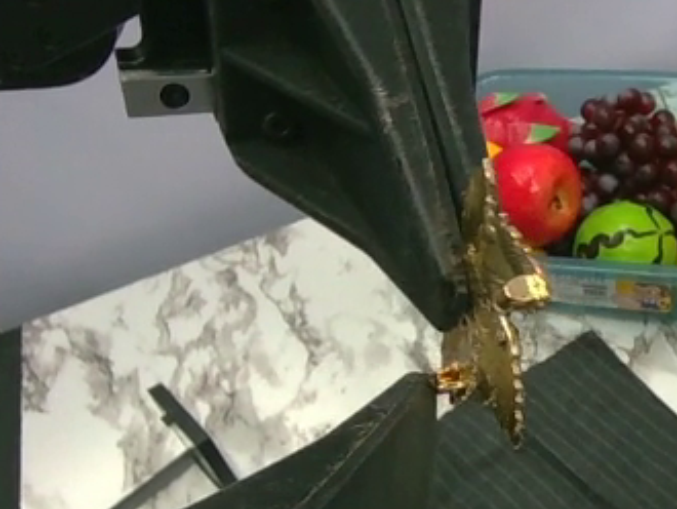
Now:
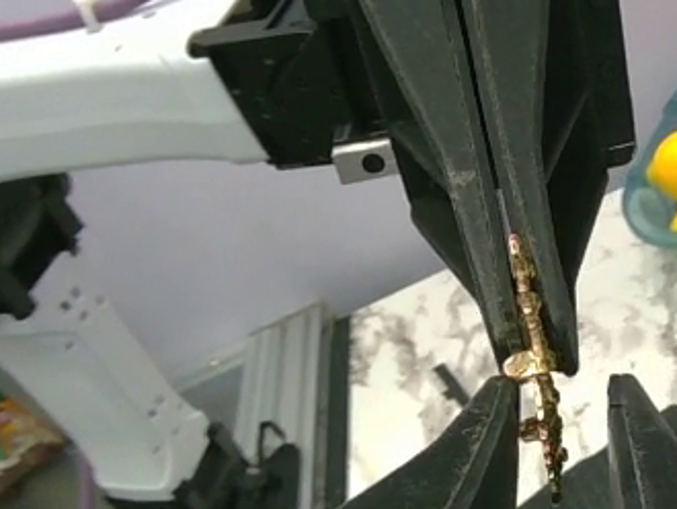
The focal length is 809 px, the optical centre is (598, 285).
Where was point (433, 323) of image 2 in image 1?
[137, 337]
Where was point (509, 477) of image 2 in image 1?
on the gripper
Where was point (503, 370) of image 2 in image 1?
moved
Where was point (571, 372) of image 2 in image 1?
moved
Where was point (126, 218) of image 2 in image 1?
out of view
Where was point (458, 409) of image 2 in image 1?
[171, 436]
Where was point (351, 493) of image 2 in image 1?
out of view
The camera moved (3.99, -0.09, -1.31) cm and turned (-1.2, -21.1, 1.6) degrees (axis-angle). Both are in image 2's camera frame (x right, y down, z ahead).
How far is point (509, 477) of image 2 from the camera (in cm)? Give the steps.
Match in image 1: it moves with the camera, so can't triangulate
Depth by eye ≈ 13.4 cm
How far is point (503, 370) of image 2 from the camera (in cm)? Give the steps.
Match in image 1: it moved, so can't triangulate
Depth by eye ≈ 14.2 cm
